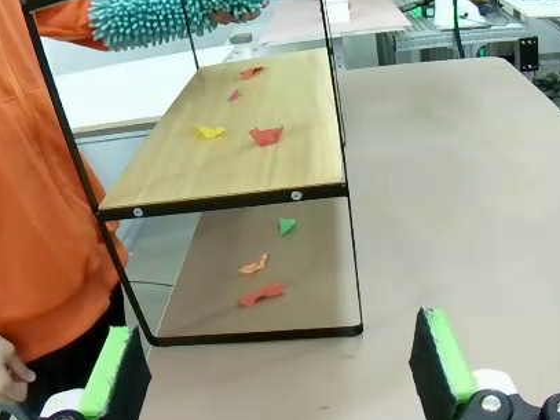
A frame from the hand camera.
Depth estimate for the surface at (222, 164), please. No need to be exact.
42 cm
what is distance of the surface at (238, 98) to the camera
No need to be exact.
56 cm
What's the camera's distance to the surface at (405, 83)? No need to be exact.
98 cm
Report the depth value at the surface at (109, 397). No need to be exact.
11 cm
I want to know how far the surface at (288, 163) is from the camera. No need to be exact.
40 cm
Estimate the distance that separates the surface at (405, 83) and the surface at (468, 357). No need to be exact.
70 cm
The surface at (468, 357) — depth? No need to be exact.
40 cm
